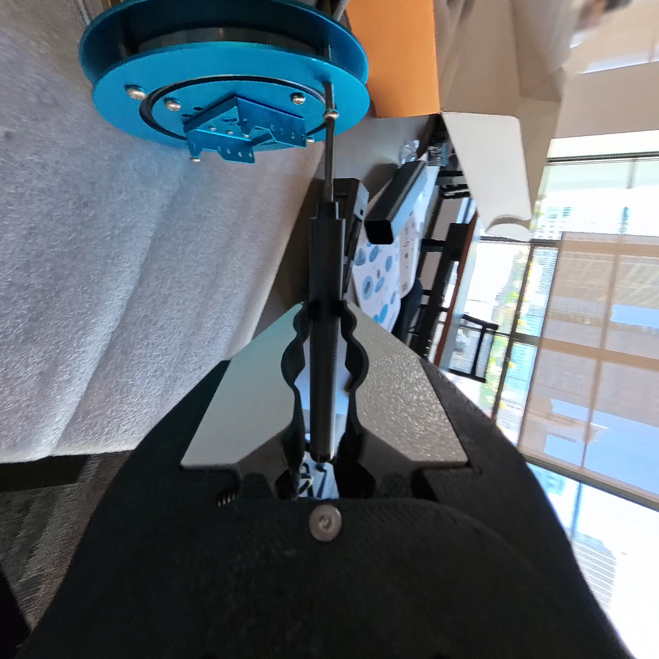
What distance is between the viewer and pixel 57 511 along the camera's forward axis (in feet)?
2.54

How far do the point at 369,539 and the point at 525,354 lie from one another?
3662 millimetres

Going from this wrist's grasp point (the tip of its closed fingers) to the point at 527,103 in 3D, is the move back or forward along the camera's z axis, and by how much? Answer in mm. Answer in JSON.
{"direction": "forward", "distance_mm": 436}

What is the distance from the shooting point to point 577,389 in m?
2.74

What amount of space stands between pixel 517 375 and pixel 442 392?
3561mm

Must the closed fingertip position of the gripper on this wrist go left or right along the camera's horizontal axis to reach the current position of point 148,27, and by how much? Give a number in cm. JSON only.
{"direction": "left", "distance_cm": 5.6}

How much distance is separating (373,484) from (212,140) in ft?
0.59

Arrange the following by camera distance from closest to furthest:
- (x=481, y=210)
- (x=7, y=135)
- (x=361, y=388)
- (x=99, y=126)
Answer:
(x=361, y=388) → (x=7, y=135) → (x=99, y=126) → (x=481, y=210)

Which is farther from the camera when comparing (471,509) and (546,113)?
(546,113)

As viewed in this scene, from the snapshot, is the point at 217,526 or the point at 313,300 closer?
the point at 217,526

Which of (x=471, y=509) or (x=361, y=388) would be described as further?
(x=361, y=388)

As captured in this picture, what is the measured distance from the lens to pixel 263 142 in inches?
6.35

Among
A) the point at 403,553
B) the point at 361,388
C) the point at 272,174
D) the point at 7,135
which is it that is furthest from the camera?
the point at 272,174

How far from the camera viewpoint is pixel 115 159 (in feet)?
0.47

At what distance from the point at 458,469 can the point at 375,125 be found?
45.3 cm

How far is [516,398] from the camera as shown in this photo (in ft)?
9.61

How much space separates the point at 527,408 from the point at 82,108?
141.86 inches

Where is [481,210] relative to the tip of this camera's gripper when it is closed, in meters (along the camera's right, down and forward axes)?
(0.281, -0.205, 0.355)

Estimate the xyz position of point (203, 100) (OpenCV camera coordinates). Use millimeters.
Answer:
(-51, -93, 112)

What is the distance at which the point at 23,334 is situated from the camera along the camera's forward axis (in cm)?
12.8

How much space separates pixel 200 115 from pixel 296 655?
17.3cm

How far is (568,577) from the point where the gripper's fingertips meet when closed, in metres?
0.13

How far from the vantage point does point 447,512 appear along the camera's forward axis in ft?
0.17

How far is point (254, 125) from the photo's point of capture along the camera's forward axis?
0.12 m

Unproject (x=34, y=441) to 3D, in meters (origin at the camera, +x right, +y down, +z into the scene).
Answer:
(-0.148, 0.056, 0.138)

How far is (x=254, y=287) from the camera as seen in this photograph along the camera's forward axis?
24.8 cm

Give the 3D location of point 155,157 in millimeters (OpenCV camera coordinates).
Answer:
(-100, -99, 158)
